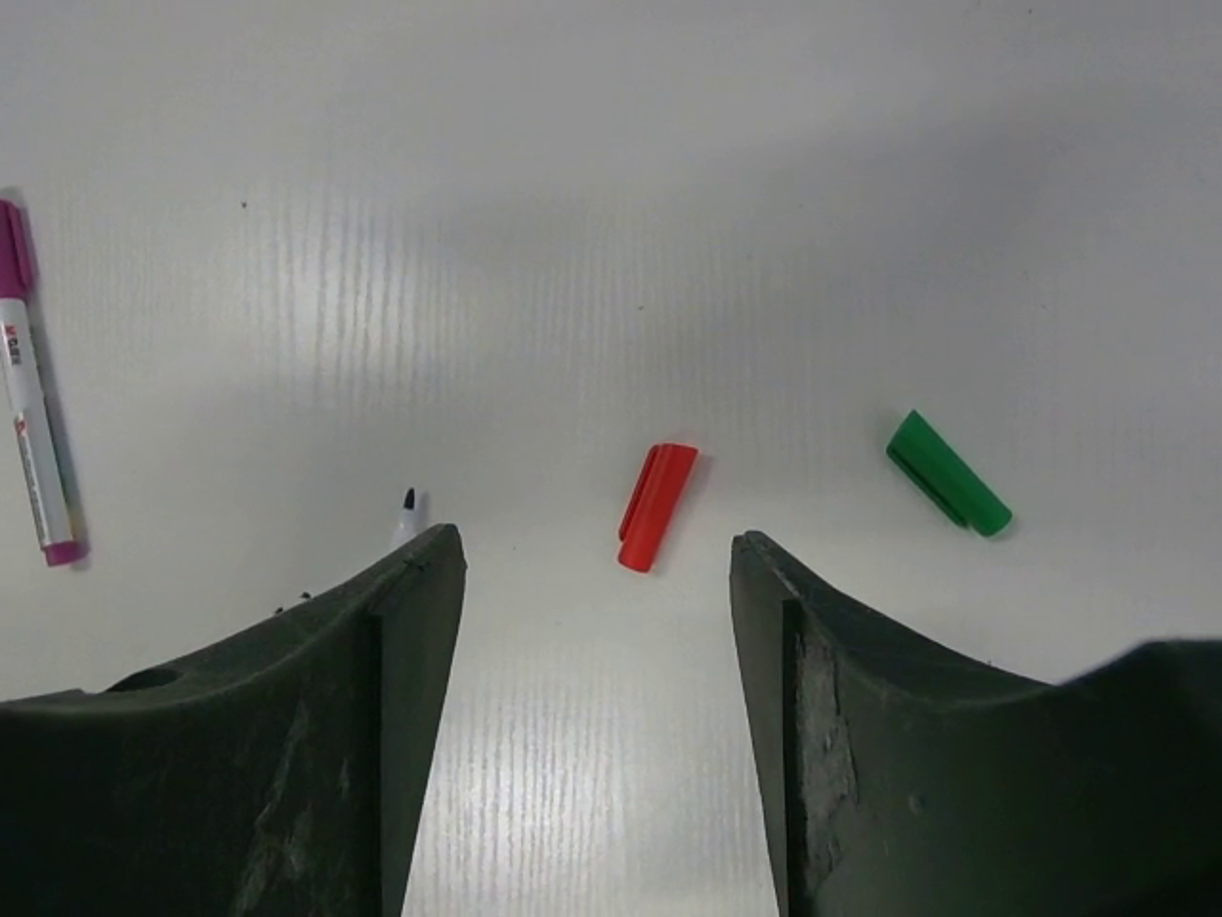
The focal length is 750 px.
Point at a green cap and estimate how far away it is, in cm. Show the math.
Position in the image: (949, 472)
Endpoints: (898, 430), (1001, 532)
Apparent size = √((1001 - 898)² + (532 - 430)²) = 145 px
True size ≈ 4.1 cm
Depth = focal length · true size / apparent size = 750 · 4.1 / 145 = 21.2 cm
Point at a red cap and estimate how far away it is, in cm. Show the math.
Position in the image: (659, 505)
Endpoints: (629, 569), (677, 444)
Apparent size = √((677 - 629)² + (569 - 444)²) = 134 px
True size ≈ 4.1 cm
Depth = focal length · true size / apparent size = 750 · 4.1 / 134 = 22.9 cm
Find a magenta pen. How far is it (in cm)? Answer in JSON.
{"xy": [35, 409], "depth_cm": 27.0}
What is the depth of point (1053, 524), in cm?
22.0
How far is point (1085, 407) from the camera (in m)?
0.219
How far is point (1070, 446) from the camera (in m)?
0.219
